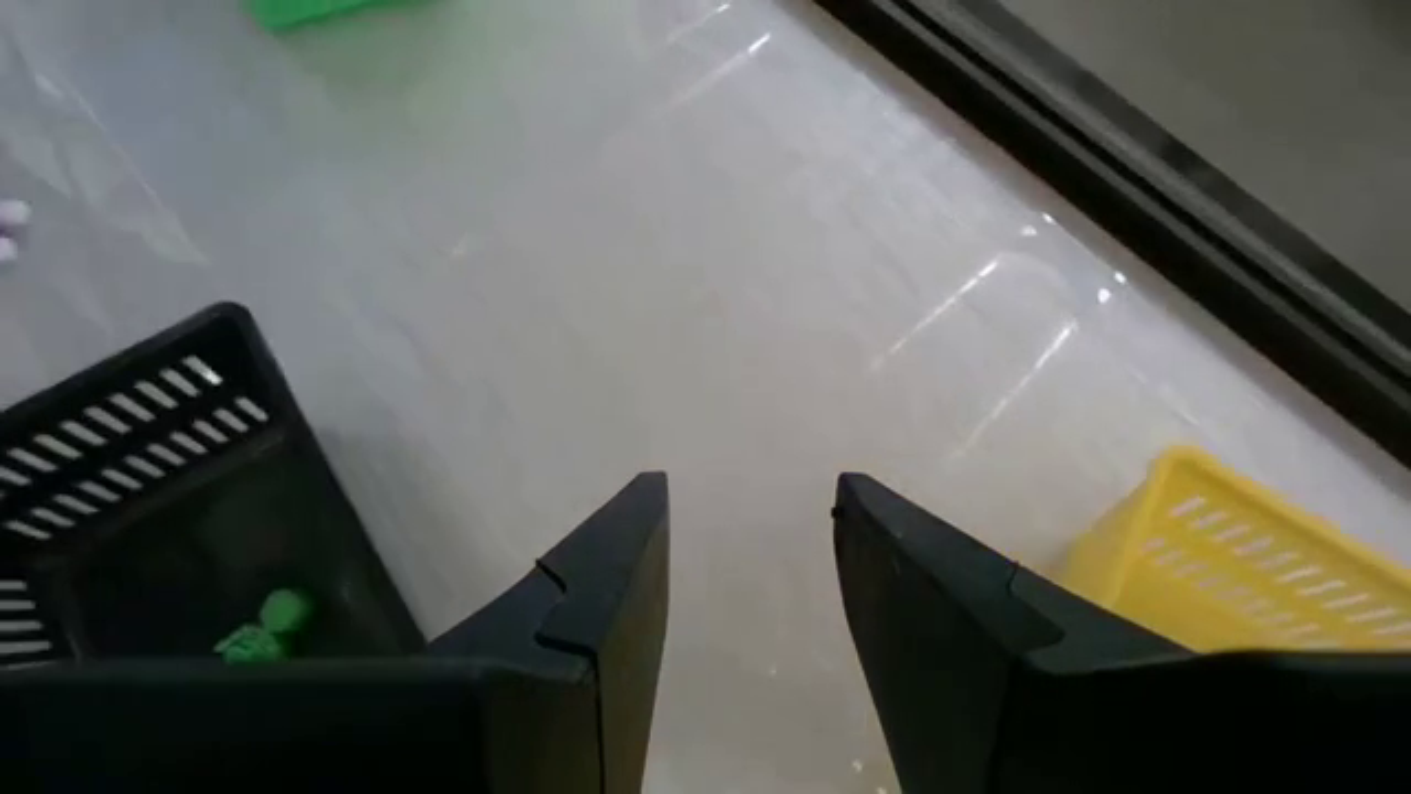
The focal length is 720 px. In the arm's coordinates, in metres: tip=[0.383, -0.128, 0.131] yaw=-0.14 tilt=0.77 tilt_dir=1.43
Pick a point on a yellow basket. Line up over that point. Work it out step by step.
Yellow basket: at (1207, 561)
Going straight down, the gripper lands at: (731, 611)
Error right in the image ≈ 0.146 m
Error up in the image ≈ 0.012 m
Image right, in the arm's axes = (cos(yaw), sin(yaw)) = (cos(-0.14), sin(-0.14)) = (0.990, -0.140)
Image up, in the arm's axes = (-sin(yaw), cos(yaw)) = (0.140, 0.990)
Move = error right * image right + error up * image up = 0.146 * (0.990, -0.140) + 0.012 * (0.140, 0.990) = (0.146, -0.009) m
Target = tip + move = (0.383, -0.128) + (0.146, -0.009) = (0.529, -0.137) m
Length of the move = sqrt(0.146^2 + (-0.009)^2) = 0.146 m
Lined up to begin with (within 0.02 m)? 0.146 >= 0.02, so no
